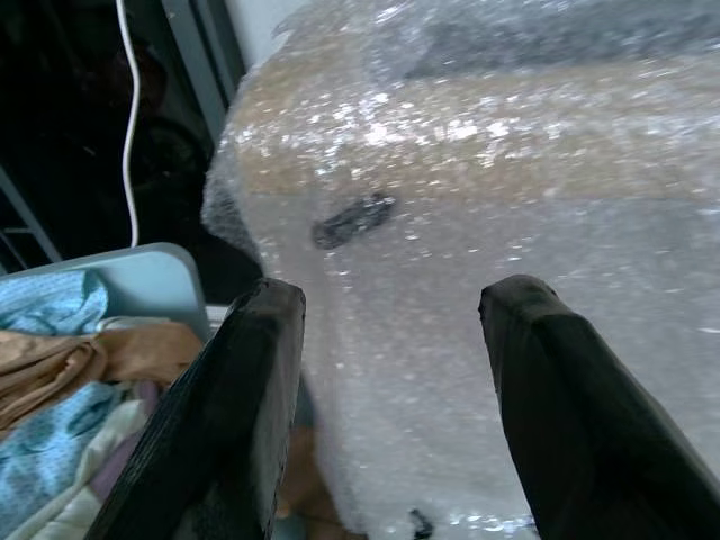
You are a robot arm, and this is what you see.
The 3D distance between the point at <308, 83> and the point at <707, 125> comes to 187 millimeters.
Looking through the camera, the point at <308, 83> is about 253 millimeters away.
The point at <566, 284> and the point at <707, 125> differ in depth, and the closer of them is the point at <707, 125>.
